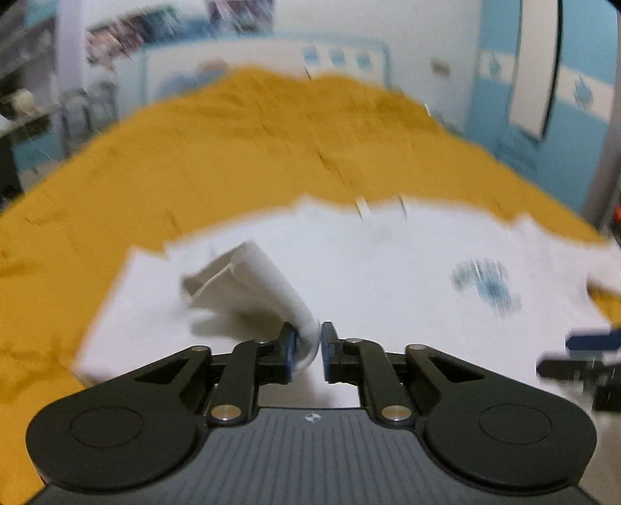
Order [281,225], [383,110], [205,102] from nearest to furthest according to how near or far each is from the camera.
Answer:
1. [281,225]
2. [205,102]
3. [383,110]

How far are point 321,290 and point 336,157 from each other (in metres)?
0.437

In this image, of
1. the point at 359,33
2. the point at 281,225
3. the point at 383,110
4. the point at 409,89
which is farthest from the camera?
the point at 409,89

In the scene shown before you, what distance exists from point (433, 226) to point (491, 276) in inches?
5.05

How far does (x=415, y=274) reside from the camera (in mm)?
327

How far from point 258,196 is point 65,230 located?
1.193 ft

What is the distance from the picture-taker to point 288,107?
1162mm

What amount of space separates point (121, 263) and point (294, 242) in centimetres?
23.3

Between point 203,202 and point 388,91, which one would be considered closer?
point 203,202

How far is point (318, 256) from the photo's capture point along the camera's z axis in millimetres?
350

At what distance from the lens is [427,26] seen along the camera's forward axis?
1470 millimetres

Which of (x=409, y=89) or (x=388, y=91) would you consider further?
(x=409, y=89)

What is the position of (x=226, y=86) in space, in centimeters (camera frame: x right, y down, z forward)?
(-40.1, -81.8, 115.9)

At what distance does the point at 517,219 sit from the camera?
440mm

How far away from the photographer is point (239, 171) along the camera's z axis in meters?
0.582

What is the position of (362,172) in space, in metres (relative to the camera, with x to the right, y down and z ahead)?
(0.111, -0.181, 0.586)

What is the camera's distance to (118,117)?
1415 mm

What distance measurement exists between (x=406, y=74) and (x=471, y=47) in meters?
0.700

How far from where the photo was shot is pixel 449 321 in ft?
0.868

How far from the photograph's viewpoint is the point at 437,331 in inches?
9.97

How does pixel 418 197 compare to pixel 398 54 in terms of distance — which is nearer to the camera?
pixel 418 197

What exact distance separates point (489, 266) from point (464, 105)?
2.259 metres

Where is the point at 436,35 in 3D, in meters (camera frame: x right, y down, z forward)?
(0.941, -1.650, 1.518)
